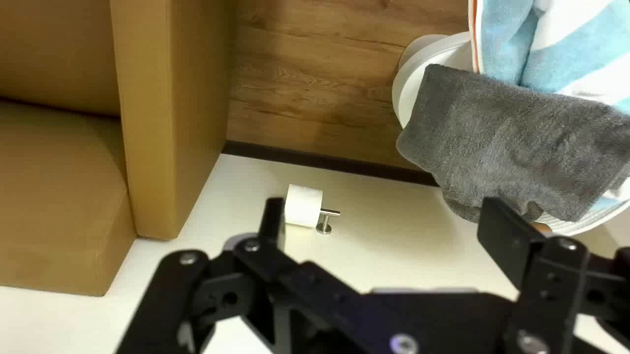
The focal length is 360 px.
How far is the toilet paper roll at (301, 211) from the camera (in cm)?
104.3
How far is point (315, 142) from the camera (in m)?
1.55
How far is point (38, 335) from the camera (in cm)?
71.1
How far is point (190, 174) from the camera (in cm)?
93.9
